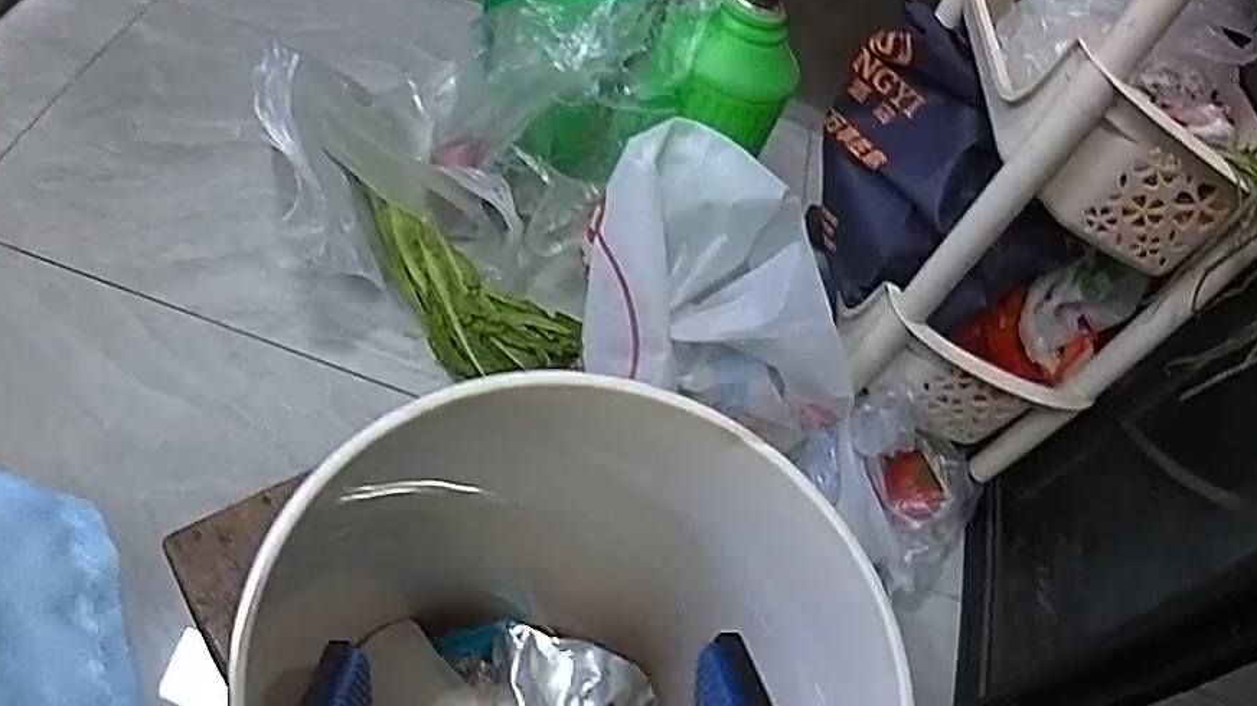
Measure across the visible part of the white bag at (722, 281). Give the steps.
Actual size: about 21.7 cm
Edge pixels: (592, 226), (836, 330)
Size in the image = sqrt((836 - 592)^2 + (330 - 226)^2) = 265 px
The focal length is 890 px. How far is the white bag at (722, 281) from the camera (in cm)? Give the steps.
Distance from the camera = focal length * actual size / size in the image = 890 * 21.7 / 265 = 72.9 cm
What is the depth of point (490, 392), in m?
0.261
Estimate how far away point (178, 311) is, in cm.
78.8
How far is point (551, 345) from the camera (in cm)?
78.9
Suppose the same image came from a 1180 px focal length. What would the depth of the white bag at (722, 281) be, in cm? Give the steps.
Distance from the camera = focal length * actual size / size in the image = 1180 * 21.7 / 265 = 96.6 cm
